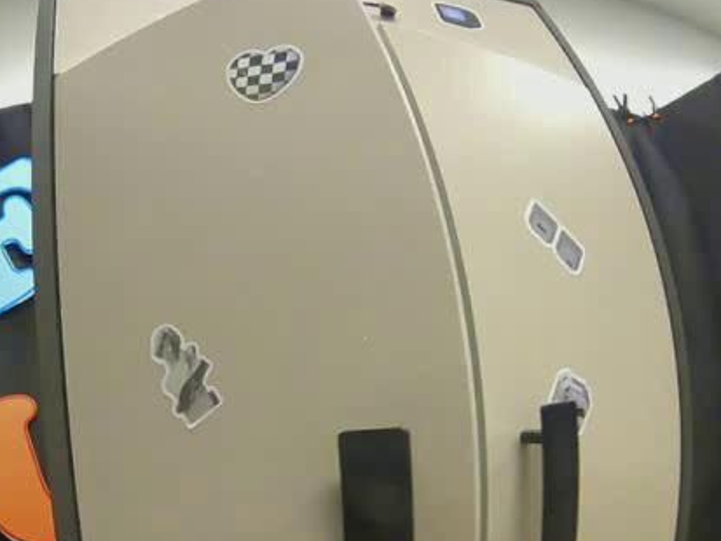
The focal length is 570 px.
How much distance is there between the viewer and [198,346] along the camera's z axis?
1.004 feet

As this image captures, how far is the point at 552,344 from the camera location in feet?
1.07

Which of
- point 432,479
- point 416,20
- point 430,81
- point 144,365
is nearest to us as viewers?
point 432,479

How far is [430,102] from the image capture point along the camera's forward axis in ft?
1.11

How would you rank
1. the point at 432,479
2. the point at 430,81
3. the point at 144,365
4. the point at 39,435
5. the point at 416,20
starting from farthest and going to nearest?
the point at 39,435, the point at 416,20, the point at 430,81, the point at 144,365, the point at 432,479

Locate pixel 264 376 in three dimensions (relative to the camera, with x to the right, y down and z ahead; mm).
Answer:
(-52, 65, 295)

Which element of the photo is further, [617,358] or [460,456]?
[617,358]

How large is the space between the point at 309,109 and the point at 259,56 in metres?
0.06

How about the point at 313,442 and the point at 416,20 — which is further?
the point at 416,20

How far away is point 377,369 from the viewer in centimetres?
28.7

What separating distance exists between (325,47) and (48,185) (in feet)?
0.73

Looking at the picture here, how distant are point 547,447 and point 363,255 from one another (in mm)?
150

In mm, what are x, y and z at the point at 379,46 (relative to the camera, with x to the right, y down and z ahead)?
(24, -165, 338)

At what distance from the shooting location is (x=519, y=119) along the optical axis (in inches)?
15.08

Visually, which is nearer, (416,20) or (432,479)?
(432,479)

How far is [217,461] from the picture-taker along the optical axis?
0.28m

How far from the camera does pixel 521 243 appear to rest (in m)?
0.34

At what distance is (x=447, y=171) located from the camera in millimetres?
322

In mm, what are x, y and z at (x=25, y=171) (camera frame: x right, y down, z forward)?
(-606, -251, 919)

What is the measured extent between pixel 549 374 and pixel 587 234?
126mm

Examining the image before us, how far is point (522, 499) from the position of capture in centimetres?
28.6

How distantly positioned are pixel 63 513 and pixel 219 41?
38.9 cm

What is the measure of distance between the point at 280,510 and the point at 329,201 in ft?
0.64
